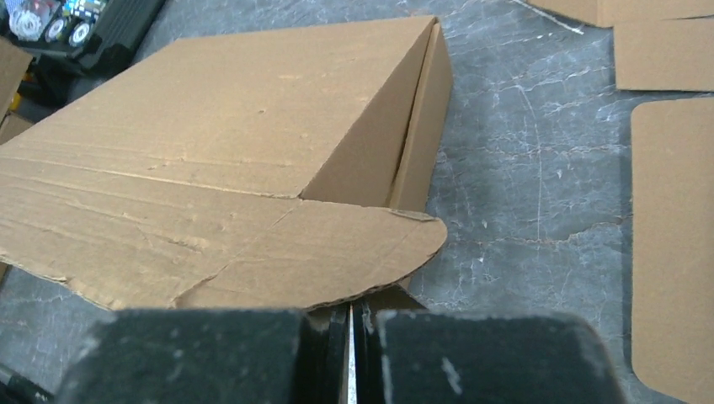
how far away is point (645, 194) from the camera in this shot

Roughly 201 millimetres from the viewpoint.

the camera and point (674, 123) less than 140 millimetres apart?

No.

How far from the camera would you say point (472, 161) is?

About 260 millimetres from the camera.

I need to know which of point (625, 119) and point (342, 72) is farther from the camera.

Point (625, 119) is further away.

Please compute the straight-line distance between point (423, 156) and point (625, 119).

That's roughly 133 millimetres.

Point (205, 329) vs point (423, 156), which is nearer the lens?

It looks like point (205, 329) is nearer.

In three-dimensional space, how far apart are point (674, 123) and point (342, 72)?

That's roughly 194 millimetres.

How far is point (472, 161) located from point (205, 329)?

I get 251 millimetres.

